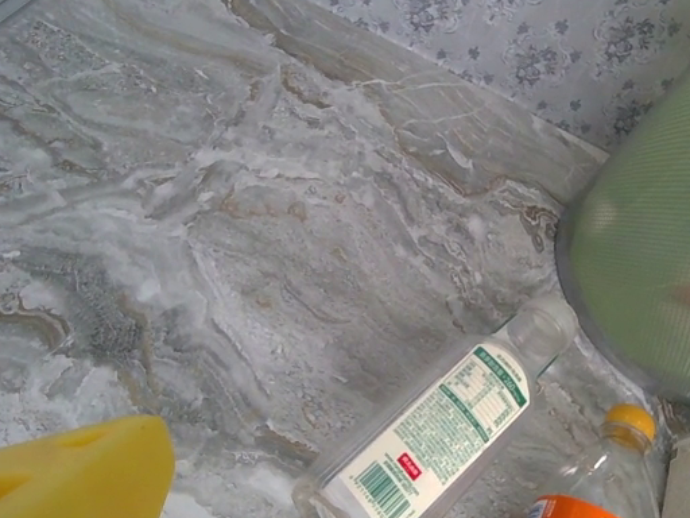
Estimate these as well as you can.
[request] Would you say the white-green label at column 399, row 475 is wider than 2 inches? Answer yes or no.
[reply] no
